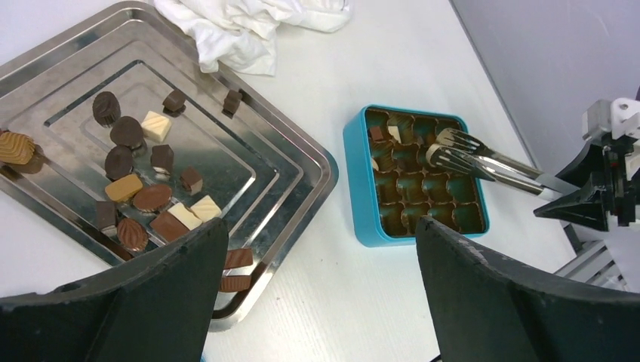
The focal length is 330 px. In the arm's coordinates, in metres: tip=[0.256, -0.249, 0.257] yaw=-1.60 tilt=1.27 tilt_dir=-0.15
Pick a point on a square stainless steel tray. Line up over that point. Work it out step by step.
Square stainless steel tray: pixel (123, 54)
Spot straight below the gripper: (240, 272)
Error right in the picture ≈ -0.160 m
Error up in the picture ≈ 0.244 m
Picture right, in the arm's axes = (cos(yaw), sin(yaw)) = (cos(-1.60), sin(-1.60)) = (-0.029, -1.000)
Picture up, in the arm's axes = (-sin(yaw), cos(yaw)) = (1.000, -0.029)
Move = error right × picture right + error up × picture up = -0.160 × (-0.029, -1.000) + 0.244 × (1.000, -0.029) = (0.249, 0.153) m
Target = tip + move = (0.256, -0.249) + (0.249, 0.153) = (0.505, -0.096) m
Distance to move = √(0.249² + 0.153²) = 0.292 m
Lined up already (within 0.02 m)? 0.292 ≥ 0.02, so no
